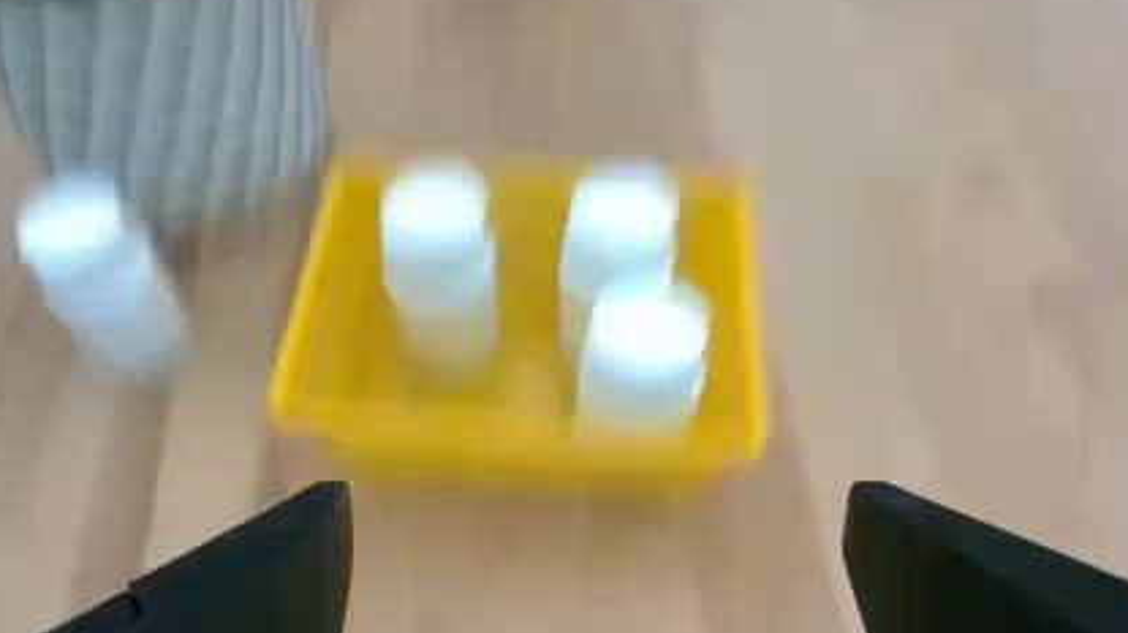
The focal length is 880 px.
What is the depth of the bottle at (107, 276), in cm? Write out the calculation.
Real size: about 3.9 cm
Edges: (51, 306), (154, 252)
Apparent size = sqrt((154 - 51)^2 + (306 - 252)^2) = 116 px
Distance = focal length * real size / apparent size = 880 * 3.9 / 116 = 29.6 cm
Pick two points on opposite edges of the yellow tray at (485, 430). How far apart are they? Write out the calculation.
Real size: about 11.8 cm
Edges: (518, 484), (522, 161)
Apparent size = sqrt((522 - 518)^2 + (484 - 161)^2) = 323 px
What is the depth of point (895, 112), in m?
0.41
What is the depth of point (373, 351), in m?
0.34
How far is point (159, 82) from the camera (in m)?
0.31
